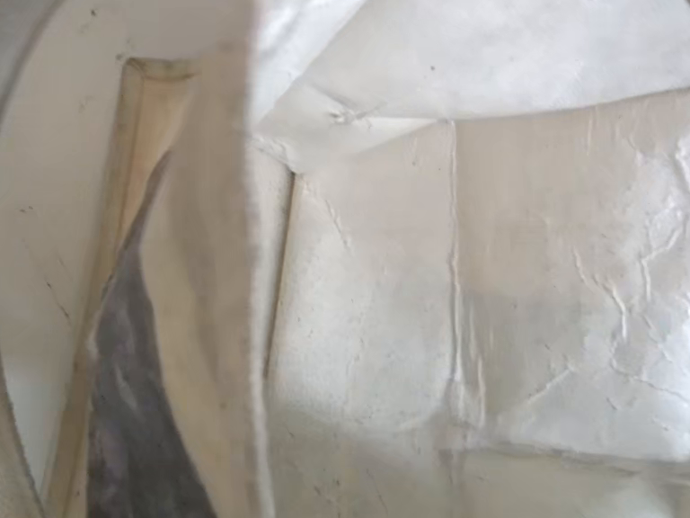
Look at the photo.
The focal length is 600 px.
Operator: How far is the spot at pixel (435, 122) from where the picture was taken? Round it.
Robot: 29 cm
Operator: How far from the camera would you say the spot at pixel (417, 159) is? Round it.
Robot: 30 cm
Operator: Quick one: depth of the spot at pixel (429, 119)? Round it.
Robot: 29 cm
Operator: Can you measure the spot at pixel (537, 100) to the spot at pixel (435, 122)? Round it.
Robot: 5 cm
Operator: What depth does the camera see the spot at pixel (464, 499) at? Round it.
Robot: 31 cm
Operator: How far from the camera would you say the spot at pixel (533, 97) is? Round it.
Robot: 26 cm
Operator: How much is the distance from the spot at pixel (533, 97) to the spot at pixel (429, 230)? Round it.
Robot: 8 cm
